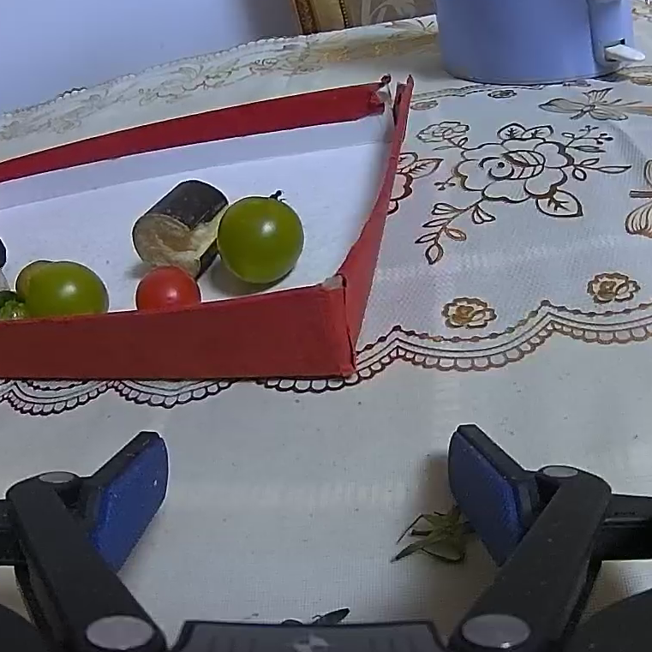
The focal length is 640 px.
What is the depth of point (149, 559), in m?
0.16
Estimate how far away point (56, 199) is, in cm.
40.0
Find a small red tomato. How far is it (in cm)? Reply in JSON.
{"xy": [166, 286], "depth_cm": 23.1}
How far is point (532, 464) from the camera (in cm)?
15.3
